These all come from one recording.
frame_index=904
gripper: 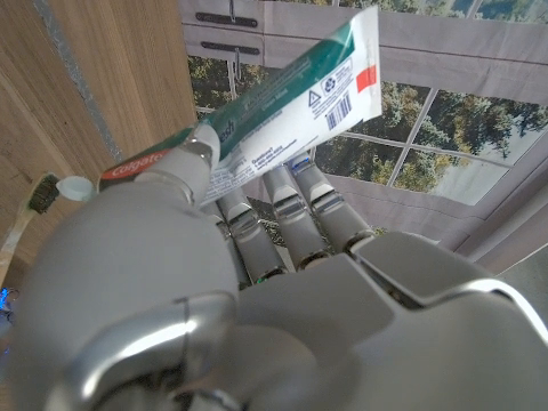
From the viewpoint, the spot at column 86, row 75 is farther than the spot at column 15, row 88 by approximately 72mm.
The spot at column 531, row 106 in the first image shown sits 434mm from the camera.
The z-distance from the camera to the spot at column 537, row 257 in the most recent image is 1016mm.
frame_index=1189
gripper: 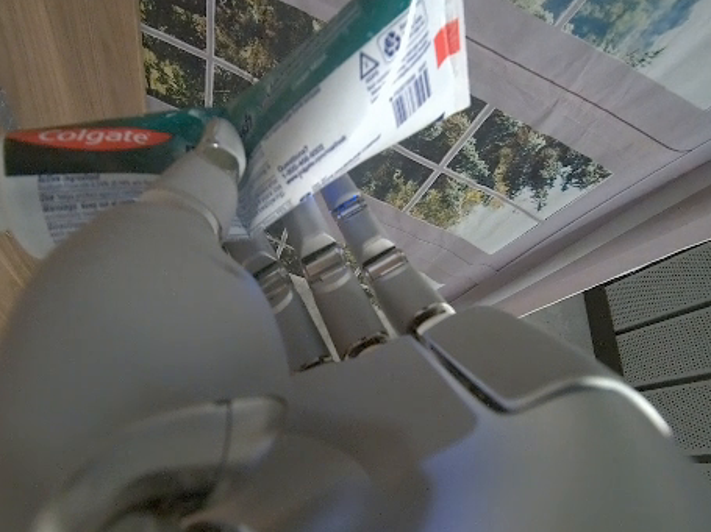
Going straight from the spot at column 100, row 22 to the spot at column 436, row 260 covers 663mm.
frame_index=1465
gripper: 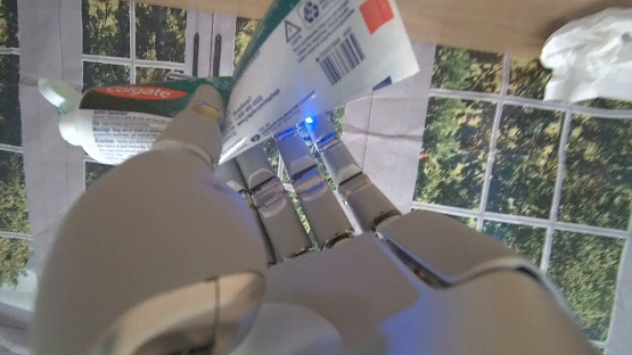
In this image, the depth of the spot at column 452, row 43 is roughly 472mm.
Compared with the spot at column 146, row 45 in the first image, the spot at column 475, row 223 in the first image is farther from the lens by 207mm.
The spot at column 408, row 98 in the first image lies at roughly 482mm from the camera.
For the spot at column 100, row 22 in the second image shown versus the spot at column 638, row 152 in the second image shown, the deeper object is the spot at column 638, row 152 in the second image shown.
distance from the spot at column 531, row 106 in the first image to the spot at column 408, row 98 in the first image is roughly 185mm
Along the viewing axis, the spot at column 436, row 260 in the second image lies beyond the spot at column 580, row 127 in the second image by 274mm.
